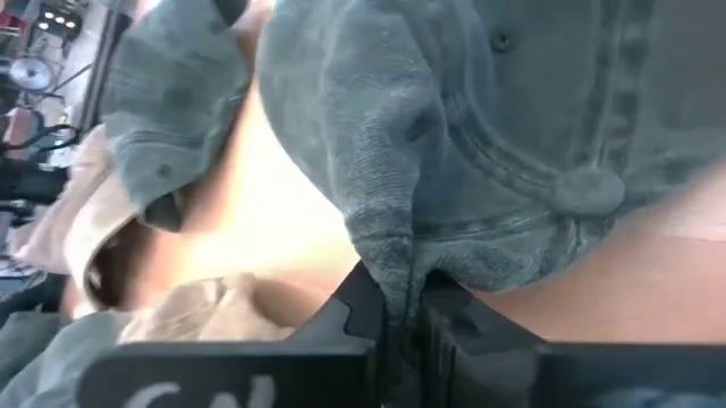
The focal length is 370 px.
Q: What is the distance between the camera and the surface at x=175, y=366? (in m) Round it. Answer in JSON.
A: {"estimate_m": 0.03}
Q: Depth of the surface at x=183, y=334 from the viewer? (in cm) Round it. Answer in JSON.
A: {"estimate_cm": 23}
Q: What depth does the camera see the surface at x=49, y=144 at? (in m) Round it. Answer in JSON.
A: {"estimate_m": 0.52}
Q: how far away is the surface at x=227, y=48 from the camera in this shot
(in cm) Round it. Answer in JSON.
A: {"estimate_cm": 26}
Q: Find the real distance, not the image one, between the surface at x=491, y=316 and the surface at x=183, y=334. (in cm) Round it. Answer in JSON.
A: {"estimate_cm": 22}
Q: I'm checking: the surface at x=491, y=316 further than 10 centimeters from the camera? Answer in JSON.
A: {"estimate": false}
